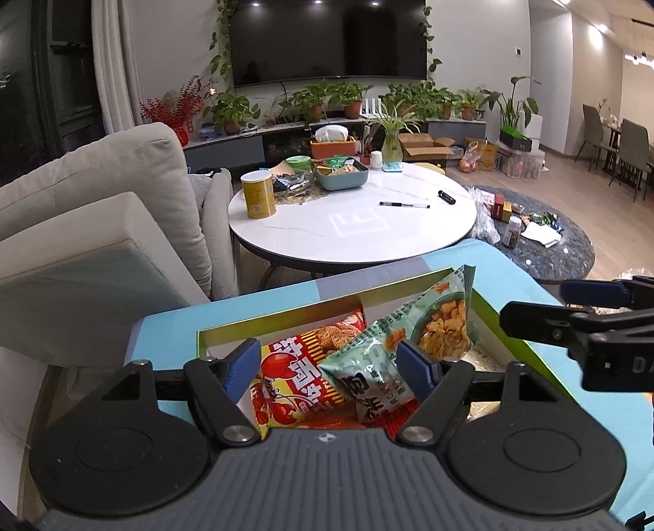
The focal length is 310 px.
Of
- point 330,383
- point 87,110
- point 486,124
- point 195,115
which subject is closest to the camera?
point 330,383

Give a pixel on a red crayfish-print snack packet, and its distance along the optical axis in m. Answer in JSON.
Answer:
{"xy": [302, 367], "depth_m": 0.258}

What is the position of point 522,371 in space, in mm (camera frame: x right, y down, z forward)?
(63, 31, 79)

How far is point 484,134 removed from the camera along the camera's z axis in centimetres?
235.4

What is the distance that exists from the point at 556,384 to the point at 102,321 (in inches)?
23.51

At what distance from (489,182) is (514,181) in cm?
30.5

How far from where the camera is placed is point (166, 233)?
0.425 m

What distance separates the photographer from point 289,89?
2033 mm

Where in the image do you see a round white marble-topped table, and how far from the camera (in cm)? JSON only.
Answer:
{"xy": [351, 228], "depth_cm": 73.8}

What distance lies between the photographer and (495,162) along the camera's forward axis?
230.6 cm

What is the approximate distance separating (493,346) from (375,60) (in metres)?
2.455

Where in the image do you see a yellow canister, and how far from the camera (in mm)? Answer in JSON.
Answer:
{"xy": [258, 194], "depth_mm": 778}

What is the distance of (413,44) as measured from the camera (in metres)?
1.927

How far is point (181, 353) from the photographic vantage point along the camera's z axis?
322 mm

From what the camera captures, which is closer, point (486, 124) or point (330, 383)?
point (330, 383)

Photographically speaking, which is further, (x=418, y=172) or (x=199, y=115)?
(x=199, y=115)

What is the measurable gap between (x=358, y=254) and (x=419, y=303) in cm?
44.5

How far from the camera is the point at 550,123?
9.399ft

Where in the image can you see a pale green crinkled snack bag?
[392,351]

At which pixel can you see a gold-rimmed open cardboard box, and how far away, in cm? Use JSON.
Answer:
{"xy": [285, 316], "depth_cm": 28.0}

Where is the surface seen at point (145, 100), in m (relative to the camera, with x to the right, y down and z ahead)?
(-1.344, -1.283, 1.714)

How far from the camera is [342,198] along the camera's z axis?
0.891m

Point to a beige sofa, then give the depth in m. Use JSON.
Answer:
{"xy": [102, 213], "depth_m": 0.282}
